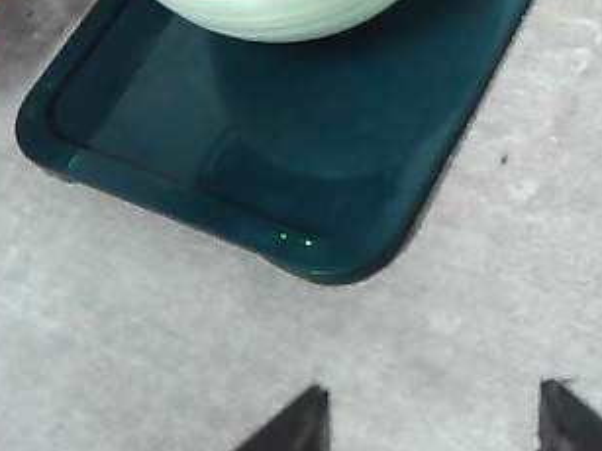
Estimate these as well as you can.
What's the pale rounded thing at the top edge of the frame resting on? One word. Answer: Tray
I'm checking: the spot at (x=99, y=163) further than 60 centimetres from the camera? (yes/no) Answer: no
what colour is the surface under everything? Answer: Mottled light grey
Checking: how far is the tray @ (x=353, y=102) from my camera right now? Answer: 31.4 centimetres
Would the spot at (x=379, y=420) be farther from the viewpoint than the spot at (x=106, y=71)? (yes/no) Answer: no
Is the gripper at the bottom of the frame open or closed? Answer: It's open, with a wide gap between the fingers.
